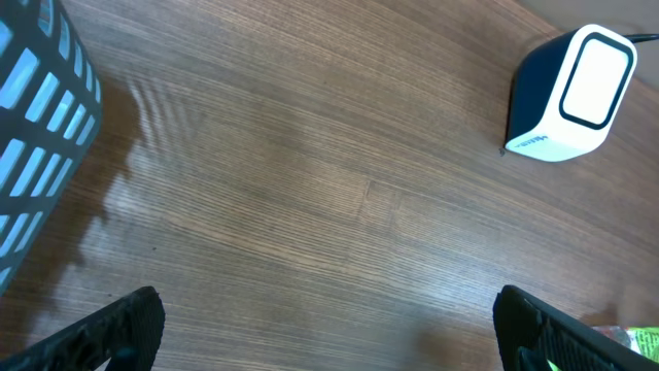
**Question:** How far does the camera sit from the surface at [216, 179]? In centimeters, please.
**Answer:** 29.0cm

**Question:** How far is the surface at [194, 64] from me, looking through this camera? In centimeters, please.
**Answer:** 29.3cm

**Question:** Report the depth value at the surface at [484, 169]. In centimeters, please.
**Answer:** 37.7cm

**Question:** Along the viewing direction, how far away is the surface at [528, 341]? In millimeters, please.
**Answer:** 80mm

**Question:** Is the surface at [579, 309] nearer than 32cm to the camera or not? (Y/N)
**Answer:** N

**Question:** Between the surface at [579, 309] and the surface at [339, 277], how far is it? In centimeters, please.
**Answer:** 31.1cm

